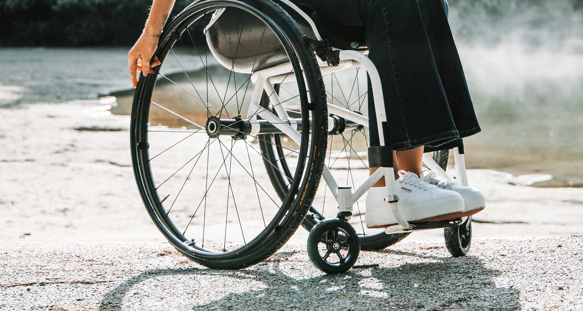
Query: Can u tell how long the white sneaker at 412,202 is
Answer in m.
Result: 0.25
Query: distance from camera to the white wheelchair frame at 381,115 in m?
Result: 2.27
Query: 0.2 m of clearance, enough for the white wheelchair frame at 381,115? Answer yes or no.
Result: No
Query: Between the footplate at 422,225 and the white wheelchair frame at 381,115, how far is it in m?
Result: 0.31
Query: Estimate depth: the footplate at 422,225. Answer in m.
Result: 2.26
